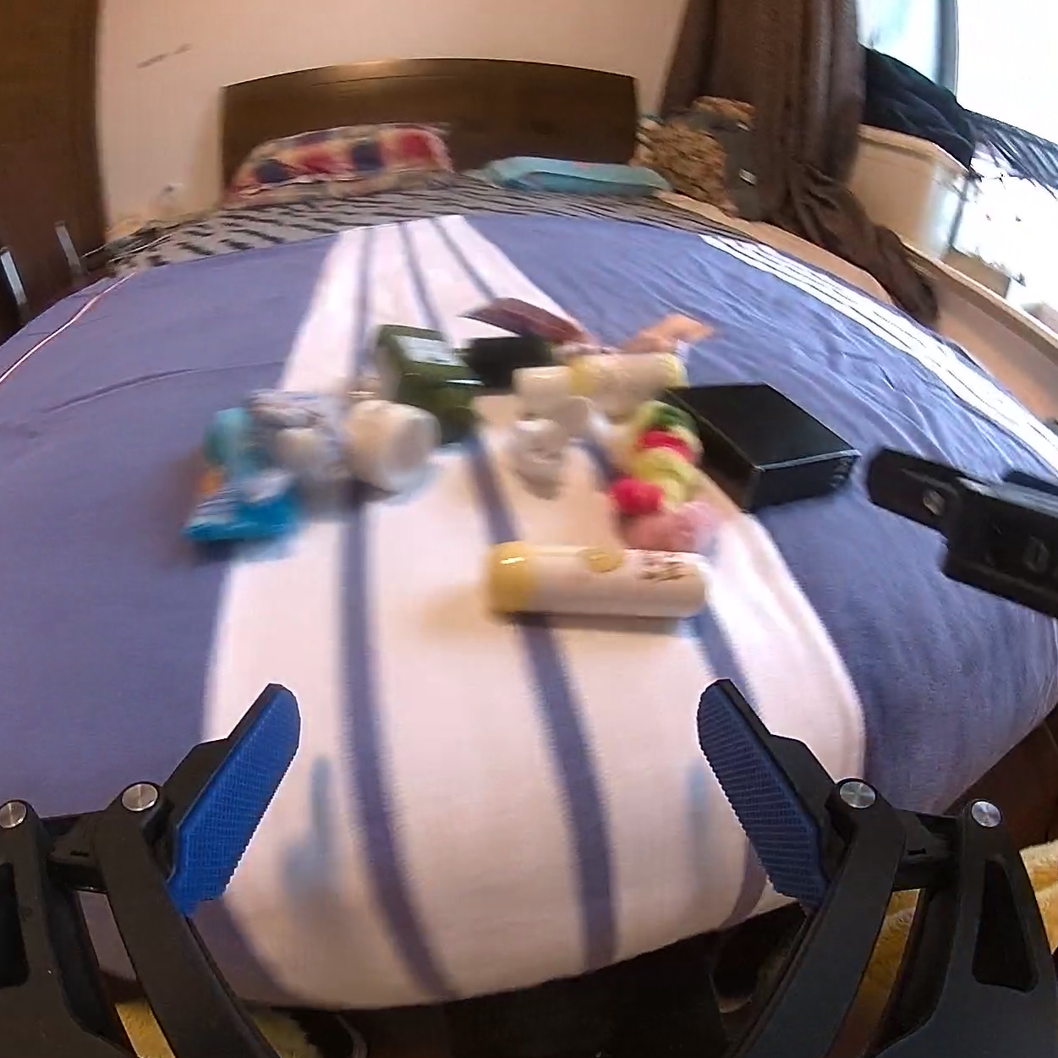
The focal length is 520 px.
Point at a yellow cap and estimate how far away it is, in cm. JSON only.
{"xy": [512, 578], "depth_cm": 14.9}
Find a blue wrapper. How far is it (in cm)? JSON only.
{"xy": [238, 491], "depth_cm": 17.5}
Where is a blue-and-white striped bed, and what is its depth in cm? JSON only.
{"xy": [79, 473], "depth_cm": 21.7}
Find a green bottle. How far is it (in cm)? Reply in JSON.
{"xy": [425, 373], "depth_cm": 22.7}
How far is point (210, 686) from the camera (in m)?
0.136
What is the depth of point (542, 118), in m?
1.366
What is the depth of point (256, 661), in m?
0.143
